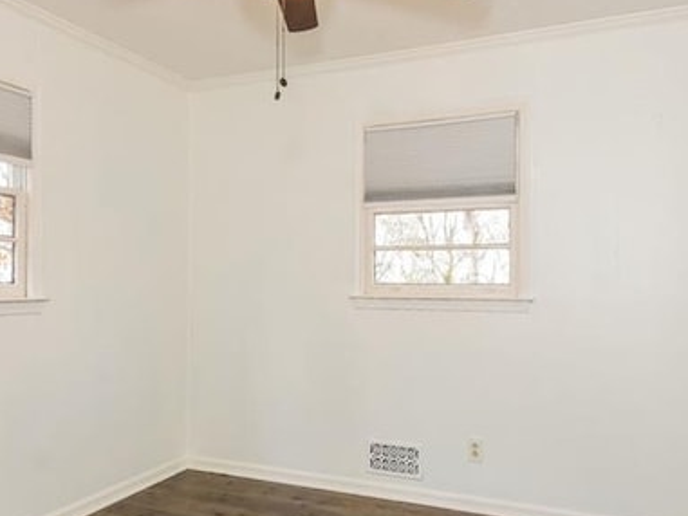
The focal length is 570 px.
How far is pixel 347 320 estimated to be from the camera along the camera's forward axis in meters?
3.48

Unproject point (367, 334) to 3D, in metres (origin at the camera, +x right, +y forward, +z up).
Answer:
(0.14, 3.43, -0.48)

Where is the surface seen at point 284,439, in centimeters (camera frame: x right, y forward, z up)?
(-39, 359, -118)

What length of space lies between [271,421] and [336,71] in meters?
2.25

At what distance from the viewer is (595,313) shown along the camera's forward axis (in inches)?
116

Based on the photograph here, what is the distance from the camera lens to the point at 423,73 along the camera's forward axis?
3.39 meters

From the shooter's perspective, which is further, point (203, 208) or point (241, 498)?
point (203, 208)

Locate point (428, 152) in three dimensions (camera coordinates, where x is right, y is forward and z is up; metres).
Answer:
(0.49, 3.36, 0.60)

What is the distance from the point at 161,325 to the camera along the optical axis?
12.2 feet

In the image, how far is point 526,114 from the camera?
3.14 metres

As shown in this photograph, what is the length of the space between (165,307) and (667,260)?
2957 mm

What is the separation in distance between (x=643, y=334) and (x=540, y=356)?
1.67ft

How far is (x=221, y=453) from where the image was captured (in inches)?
148

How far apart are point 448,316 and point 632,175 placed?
1190mm

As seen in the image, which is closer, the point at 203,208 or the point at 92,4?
the point at 92,4

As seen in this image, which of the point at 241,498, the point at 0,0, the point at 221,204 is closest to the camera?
the point at 0,0

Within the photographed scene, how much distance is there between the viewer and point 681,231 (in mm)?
2814

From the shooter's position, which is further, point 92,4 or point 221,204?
point 221,204

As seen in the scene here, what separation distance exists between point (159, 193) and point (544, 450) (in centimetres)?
281

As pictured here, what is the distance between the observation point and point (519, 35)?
3156 millimetres

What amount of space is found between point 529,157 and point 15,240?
2.69 metres

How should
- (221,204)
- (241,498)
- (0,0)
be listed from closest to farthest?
(0,0) < (241,498) < (221,204)

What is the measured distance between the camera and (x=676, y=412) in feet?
9.06
